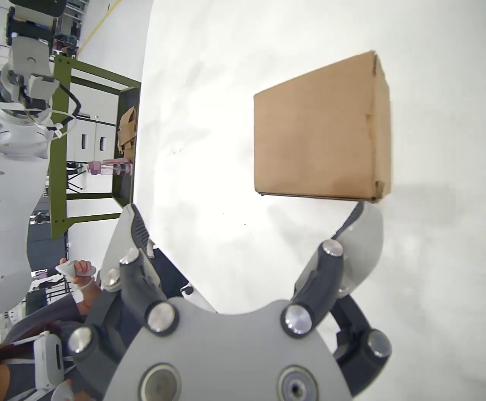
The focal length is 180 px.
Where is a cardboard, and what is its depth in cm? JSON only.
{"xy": [323, 125], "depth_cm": 11.3}
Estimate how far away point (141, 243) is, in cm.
9.4
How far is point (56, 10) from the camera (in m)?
0.181
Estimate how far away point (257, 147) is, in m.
0.146
